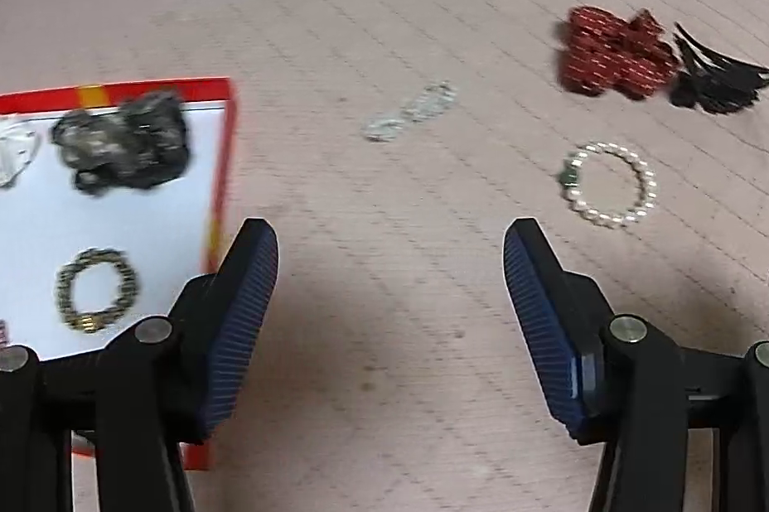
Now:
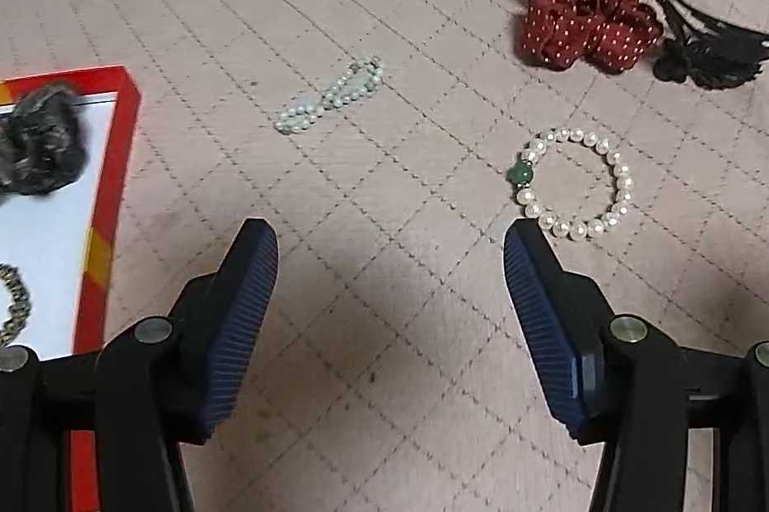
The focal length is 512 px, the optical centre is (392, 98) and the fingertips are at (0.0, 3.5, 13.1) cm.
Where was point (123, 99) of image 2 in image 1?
[228, 107]
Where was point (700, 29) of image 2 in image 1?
[709, 64]
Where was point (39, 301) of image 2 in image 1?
[150, 282]
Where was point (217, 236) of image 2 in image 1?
[318, 225]
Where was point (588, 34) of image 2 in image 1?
[619, 67]
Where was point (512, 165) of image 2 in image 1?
[561, 169]
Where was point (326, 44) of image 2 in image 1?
[404, 69]
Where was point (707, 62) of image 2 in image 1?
[713, 91]
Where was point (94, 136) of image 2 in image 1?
[201, 138]
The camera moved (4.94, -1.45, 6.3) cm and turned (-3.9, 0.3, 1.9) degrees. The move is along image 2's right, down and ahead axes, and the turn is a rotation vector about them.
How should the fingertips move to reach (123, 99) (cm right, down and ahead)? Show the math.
In image 1: (228, 107)
Lens distortion: too large to triangulate
Depth by eye: about 28.4 cm
Right of the camera: about -16.6 cm
Down from the camera: about 0.1 cm
Offset = (right, down, depth) - fingertips = (-16.6, 0.1, 28.4) - (0.0, 3.5, 13.1) = (-16.6, -3.4, 15.3) cm
Would the fingertips close on that exact spot? no
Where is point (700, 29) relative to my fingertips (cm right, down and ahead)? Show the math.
In image 1: (709, 64)
Lens distortion: too large to triangulate
Depth by eye: about 28.5 cm
Right of the camera: about 19.9 cm
Down from the camera: about -4.4 cm
Offset = (right, down, depth) - fingertips = (19.9, -4.4, 28.5) - (0.0, 3.5, 13.1) = (19.9, -7.9, 15.4) cm
Would the fingertips close on that exact spot? no
